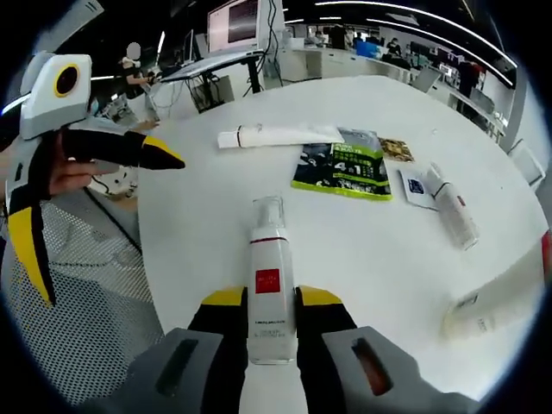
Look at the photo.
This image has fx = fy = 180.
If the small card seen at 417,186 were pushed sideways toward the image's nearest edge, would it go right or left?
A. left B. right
B
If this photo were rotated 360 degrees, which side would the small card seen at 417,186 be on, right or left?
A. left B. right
B
